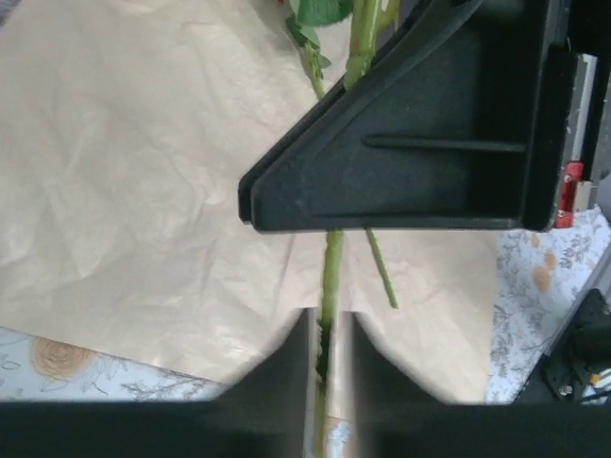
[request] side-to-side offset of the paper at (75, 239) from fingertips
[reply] Just about 0.190m left.
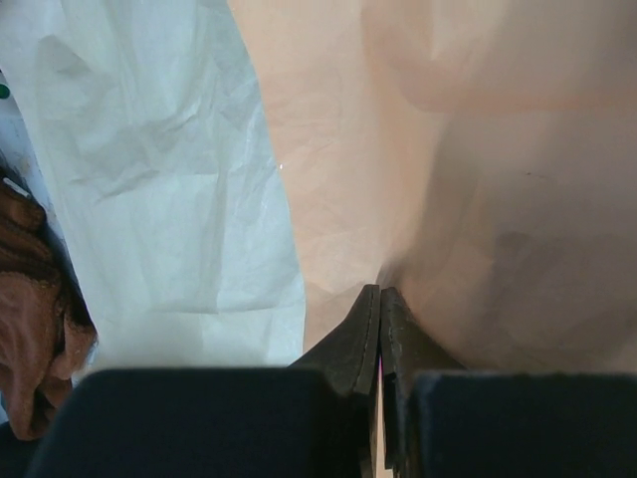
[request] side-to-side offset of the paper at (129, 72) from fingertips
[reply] Just about 0.125m left.
